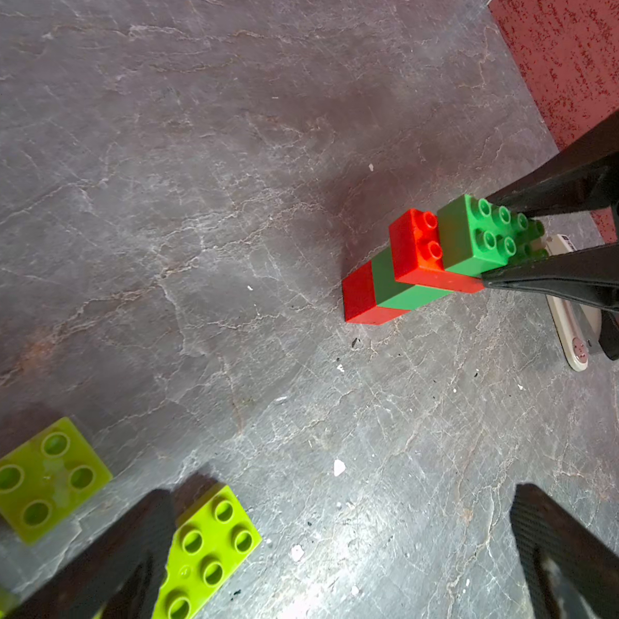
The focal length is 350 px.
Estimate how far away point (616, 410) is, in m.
0.435
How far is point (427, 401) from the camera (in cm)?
27.7
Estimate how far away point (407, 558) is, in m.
0.228
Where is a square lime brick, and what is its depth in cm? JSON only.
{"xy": [43, 480], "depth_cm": 13.5}
